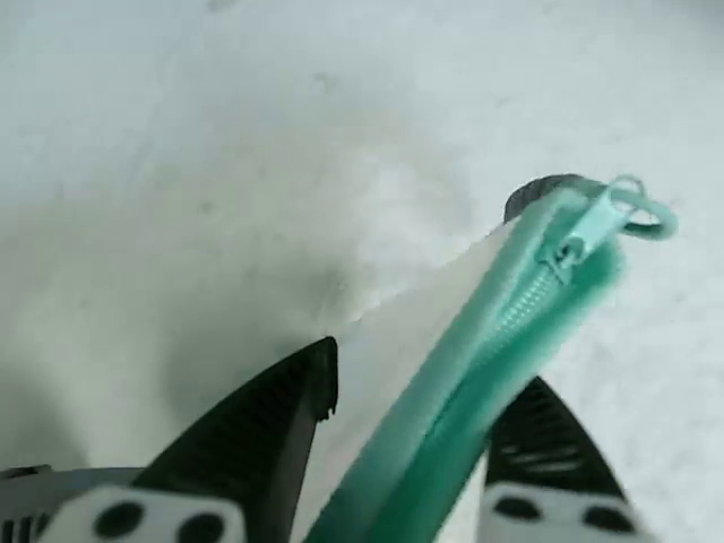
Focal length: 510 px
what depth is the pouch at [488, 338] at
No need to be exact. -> The camera is 10cm from the pouch at [488, 338].
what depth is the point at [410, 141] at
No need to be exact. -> The camera is 29cm from the point at [410, 141].
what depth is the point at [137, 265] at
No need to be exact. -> The camera is 29cm from the point at [137, 265].
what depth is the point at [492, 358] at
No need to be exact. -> The camera is 10cm from the point at [492, 358].
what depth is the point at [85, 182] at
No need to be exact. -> The camera is 30cm from the point at [85, 182].
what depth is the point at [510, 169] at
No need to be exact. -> The camera is 29cm from the point at [510, 169].
